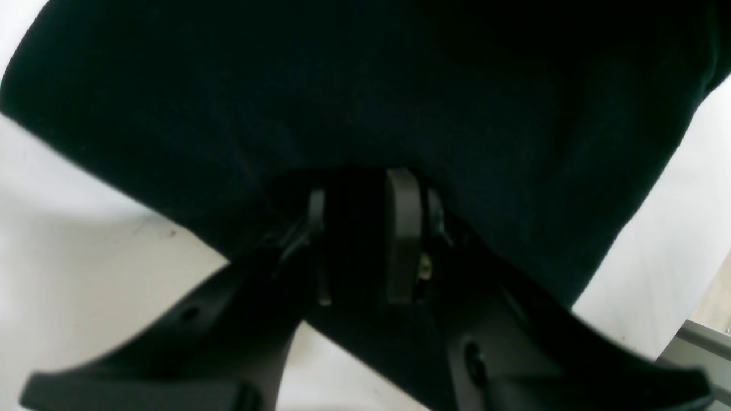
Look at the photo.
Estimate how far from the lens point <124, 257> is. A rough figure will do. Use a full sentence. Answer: The camera sees point <124, 257> at a depth of 11 cm.
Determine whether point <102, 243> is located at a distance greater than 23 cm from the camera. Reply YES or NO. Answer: NO
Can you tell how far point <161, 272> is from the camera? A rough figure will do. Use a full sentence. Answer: Point <161, 272> is at a depth of 11 cm.
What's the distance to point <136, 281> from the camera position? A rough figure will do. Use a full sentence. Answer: Point <136, 281> sits 11 cm from the camera.
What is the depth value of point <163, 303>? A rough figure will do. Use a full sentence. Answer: The z-distance from the camera to point <163, 303> is 12 cm.
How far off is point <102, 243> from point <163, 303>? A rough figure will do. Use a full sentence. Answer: Between point <163, 303> and point <102, 243>, the distance is 3 cm.
